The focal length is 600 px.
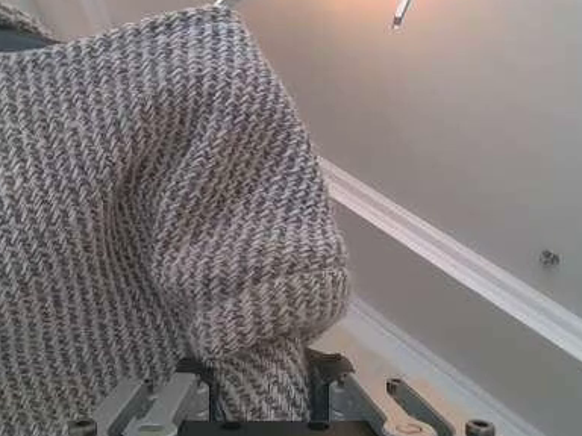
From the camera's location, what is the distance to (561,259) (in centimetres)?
260.0

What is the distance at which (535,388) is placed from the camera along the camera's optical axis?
10.447 feet

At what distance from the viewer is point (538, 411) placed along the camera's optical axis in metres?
3.318

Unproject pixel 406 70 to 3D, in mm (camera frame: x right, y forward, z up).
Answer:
(465, 2480, 599)

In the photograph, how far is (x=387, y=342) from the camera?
3.869m

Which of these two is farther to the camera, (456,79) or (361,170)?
(361,170)

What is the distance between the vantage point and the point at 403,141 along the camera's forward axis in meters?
2.800

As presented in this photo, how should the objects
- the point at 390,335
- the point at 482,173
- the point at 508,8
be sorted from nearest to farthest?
the point at 508,8 → the point at 482,173 → the point at 390,335

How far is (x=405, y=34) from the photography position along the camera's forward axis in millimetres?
2344

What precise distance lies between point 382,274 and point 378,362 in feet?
2.082

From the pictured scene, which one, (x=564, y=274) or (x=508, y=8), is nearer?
(x=508, y=8)

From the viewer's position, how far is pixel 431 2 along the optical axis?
2179 millimetres

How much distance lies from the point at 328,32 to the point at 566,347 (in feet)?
5.792

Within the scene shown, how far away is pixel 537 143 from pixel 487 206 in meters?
0.491

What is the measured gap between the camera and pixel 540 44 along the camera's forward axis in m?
1.997

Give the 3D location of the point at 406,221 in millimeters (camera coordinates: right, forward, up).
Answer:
(593, 3150, -21)

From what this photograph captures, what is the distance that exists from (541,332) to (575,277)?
1.121ft

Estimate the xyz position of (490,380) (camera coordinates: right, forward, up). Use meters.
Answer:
(1.124, 3.465, -0.928)

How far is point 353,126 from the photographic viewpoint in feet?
9.779

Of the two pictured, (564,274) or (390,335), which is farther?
(390,335)

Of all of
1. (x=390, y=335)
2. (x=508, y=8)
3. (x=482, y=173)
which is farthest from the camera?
(x=390, y=335)

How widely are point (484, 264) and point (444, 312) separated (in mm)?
464

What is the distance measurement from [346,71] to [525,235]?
3.483 ft
